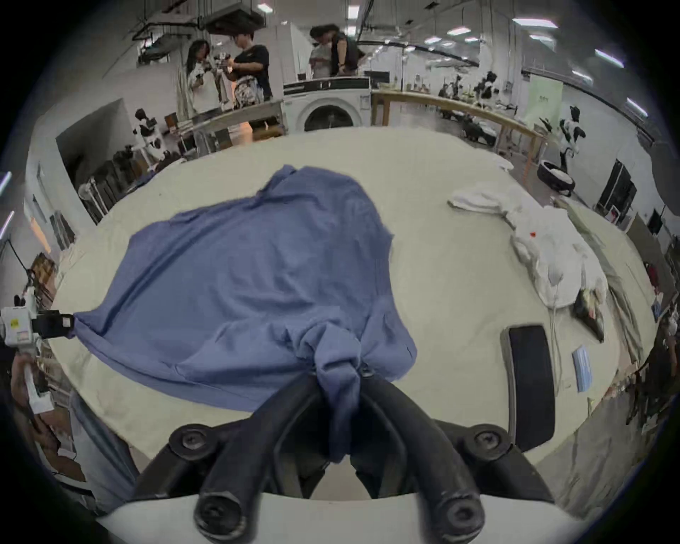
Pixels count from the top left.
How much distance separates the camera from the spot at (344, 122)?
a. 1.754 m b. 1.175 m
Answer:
b
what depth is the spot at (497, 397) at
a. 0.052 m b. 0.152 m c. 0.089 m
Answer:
b
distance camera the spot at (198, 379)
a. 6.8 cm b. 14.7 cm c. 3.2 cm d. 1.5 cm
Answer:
b
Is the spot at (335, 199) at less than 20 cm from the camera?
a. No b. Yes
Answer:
a
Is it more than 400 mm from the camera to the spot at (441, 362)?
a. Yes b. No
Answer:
b
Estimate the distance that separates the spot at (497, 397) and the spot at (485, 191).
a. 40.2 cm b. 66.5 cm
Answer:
a
